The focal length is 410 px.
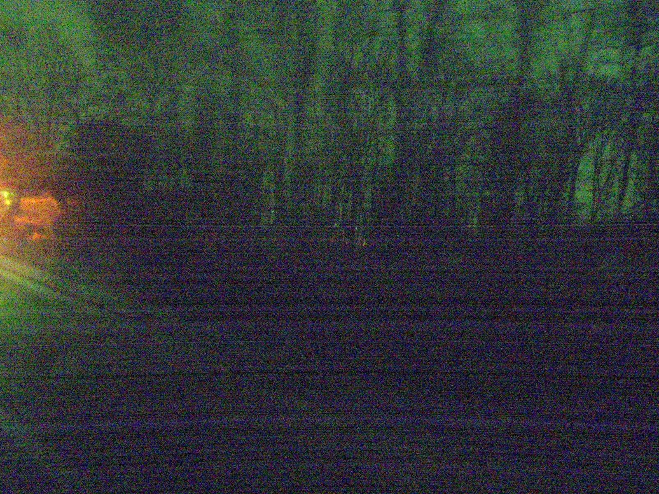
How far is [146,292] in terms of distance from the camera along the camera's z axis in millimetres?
10222

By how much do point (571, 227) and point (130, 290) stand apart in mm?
10104

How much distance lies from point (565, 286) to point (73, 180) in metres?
16.8

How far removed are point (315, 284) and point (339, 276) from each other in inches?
51.5

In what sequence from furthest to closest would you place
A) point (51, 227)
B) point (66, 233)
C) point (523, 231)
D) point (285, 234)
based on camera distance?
1. point (51, 227)
2. point (66, 233)
3. point (285, 234)
4. point (523, 231)

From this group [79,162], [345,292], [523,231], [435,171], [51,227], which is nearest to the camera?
[523,231]

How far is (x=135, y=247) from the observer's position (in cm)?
1392

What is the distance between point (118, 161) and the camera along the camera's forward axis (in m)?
18.4

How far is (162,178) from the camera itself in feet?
72.9

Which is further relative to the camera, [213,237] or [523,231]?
[213,237]

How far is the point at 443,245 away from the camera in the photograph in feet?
23.5

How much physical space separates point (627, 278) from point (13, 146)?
143 feet

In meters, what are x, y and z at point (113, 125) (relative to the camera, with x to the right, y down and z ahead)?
(-8.83, -4.77, 17.27)

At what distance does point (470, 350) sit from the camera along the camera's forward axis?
26.8 feet

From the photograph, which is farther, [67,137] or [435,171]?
[67,137]

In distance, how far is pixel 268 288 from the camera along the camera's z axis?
27.5ft

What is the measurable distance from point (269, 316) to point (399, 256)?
11.2 feet

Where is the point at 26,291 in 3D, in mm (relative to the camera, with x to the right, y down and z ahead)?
(-5403, 771, 7555)

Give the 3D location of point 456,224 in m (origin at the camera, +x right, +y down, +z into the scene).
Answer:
(2.15, -0.35, 6.76)

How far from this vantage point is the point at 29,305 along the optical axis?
6.08 meters

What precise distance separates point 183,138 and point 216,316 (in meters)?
13.1

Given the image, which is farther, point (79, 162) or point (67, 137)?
point (67, 137)

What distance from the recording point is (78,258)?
41.3ft
